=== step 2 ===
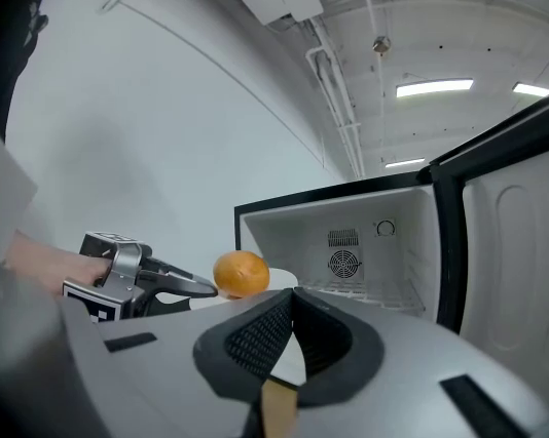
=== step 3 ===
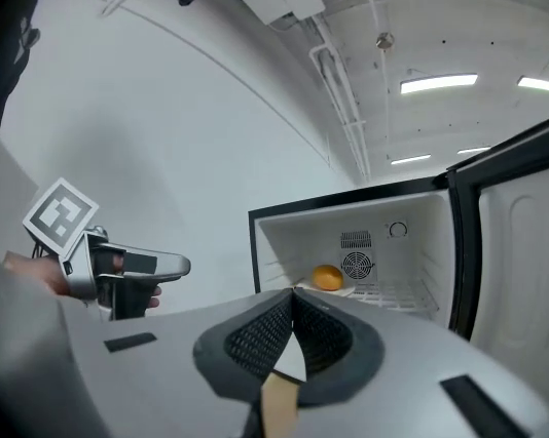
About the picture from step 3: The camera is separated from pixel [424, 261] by 24.5 cm.
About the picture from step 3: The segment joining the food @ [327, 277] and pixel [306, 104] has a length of 206.1 cm.
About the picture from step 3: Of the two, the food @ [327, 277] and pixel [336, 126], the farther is pixel [336, 126].
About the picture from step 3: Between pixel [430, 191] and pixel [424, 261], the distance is 20.3 cm.
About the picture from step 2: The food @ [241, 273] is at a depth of 20.9 cm.
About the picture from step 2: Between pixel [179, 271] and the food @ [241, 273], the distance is 8.0 cm.
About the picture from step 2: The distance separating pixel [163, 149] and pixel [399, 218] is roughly 76.2 cm.
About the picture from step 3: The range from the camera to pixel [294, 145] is 124.9 cm.
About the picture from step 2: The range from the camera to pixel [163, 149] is 47.1 cm.
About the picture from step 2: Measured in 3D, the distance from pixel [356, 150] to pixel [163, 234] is 335.5 cm.
